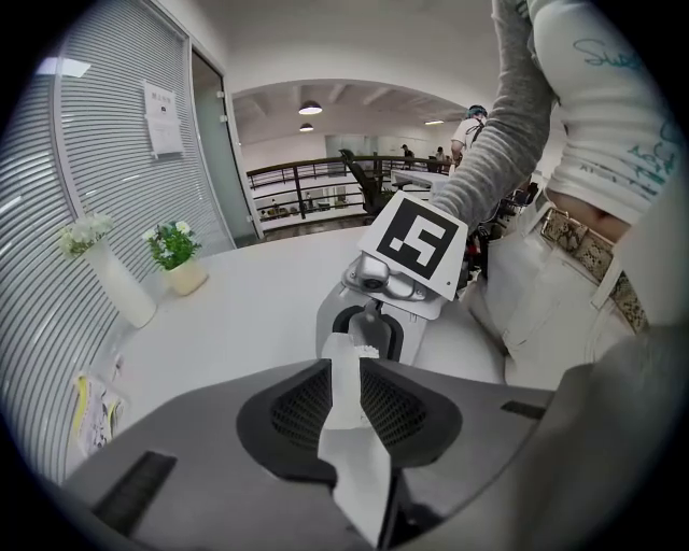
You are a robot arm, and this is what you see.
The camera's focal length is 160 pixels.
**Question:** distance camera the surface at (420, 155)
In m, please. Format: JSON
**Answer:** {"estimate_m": 3.84}

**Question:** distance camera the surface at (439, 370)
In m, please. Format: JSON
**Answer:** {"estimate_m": 0.18}

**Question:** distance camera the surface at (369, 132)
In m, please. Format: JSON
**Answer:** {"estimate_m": 3.42}

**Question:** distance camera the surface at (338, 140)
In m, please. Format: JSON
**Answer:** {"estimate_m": 3.45}

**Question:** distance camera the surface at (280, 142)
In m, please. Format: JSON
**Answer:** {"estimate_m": 3.30}

